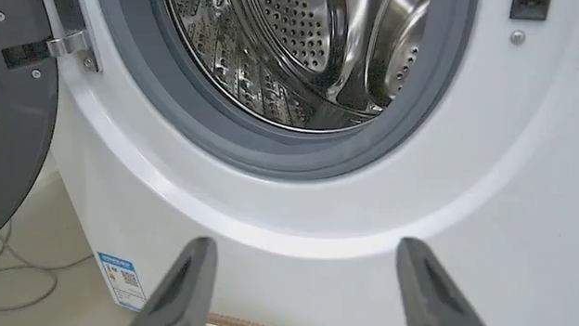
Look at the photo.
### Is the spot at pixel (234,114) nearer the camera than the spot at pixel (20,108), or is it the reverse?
spot at pixel (20,108)

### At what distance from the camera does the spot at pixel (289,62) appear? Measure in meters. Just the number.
0.807

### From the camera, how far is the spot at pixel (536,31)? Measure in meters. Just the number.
0.301

